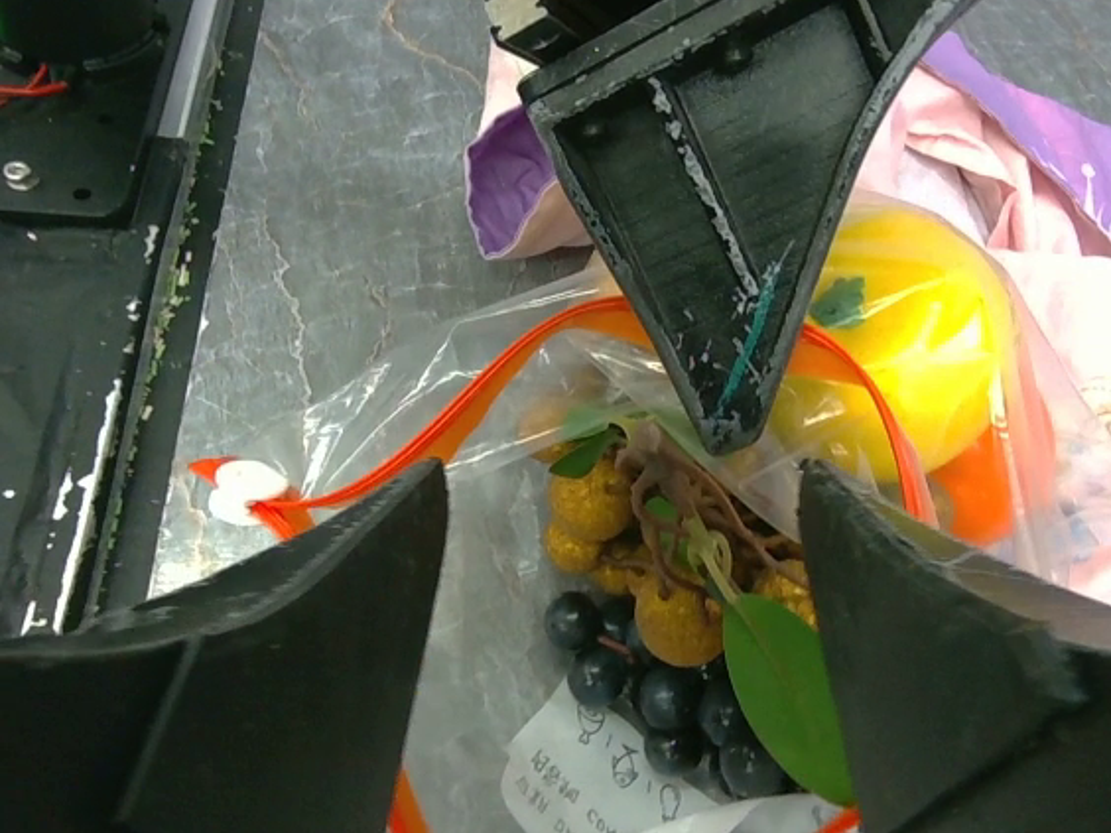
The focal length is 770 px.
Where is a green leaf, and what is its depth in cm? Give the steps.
Location: (773, 646)
Endpoints: (761, 597), (804, 787)
Apparent span = sqrt((804 - 761)^2 + (787 - 597)^2) = 195 px
Actual span: about 3.9 cm
Distance from the camera = focal length * actual span / apparent span = 770 * 3.9 / 195 = 15.4 cm
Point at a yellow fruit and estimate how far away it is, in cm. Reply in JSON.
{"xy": [593, 503], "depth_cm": 22.3}
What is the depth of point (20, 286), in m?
0.277
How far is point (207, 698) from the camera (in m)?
0.066
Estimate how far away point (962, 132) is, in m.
0.399
